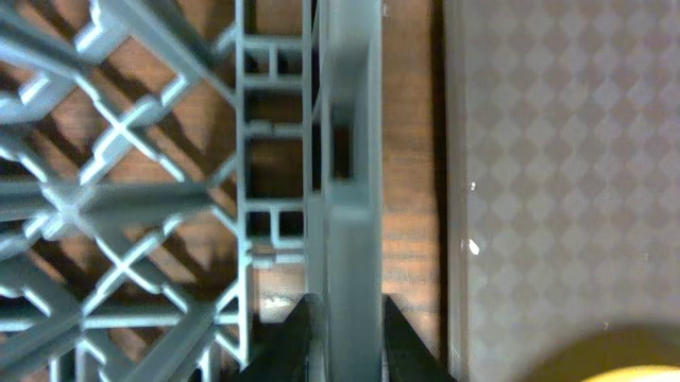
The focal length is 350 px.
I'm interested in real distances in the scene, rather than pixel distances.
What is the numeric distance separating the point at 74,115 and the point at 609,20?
25.5 cm

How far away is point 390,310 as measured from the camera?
0.083 meters

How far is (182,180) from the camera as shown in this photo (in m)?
0.147

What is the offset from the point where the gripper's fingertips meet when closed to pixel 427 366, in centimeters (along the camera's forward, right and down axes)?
(-3.6, 1.6, -0.3)

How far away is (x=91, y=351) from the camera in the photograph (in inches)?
5.56

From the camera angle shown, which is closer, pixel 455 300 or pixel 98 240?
pixel 98 240

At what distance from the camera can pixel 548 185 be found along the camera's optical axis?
16.9cm

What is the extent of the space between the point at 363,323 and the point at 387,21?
0.463 ft

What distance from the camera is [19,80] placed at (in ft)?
0.469

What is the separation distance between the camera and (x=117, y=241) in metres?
0.142

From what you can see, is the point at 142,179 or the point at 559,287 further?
the point at 559,287

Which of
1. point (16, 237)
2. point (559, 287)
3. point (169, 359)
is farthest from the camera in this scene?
point (559, 287)

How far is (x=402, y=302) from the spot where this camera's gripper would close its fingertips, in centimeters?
7.7

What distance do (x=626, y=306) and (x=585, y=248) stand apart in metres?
0.037

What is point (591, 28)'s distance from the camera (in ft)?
0.556

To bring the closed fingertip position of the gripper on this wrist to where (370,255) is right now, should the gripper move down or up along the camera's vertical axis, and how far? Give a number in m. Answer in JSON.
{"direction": "up", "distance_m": 0.021}

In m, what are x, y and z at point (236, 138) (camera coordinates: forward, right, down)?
(0.154, -0.047, -0.024)

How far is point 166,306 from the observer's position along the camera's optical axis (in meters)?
0.150

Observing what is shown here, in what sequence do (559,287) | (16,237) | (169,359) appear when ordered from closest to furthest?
(169,359)
(16,237)
(559,287)

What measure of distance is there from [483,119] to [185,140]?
13.9cm

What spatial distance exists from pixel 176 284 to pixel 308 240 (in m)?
0.062

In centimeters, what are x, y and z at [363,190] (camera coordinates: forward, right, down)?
(6.9, 0.4, 0.0)

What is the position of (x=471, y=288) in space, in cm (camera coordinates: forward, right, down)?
(16.7, 6.3, 4.7)

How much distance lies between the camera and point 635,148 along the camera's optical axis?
0.566 ft

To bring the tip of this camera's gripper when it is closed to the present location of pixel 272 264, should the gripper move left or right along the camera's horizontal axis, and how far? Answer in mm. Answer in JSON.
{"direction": "left", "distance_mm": 30}

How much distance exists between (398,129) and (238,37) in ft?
0.261

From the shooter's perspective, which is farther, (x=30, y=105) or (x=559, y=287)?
(x=559, y=287)
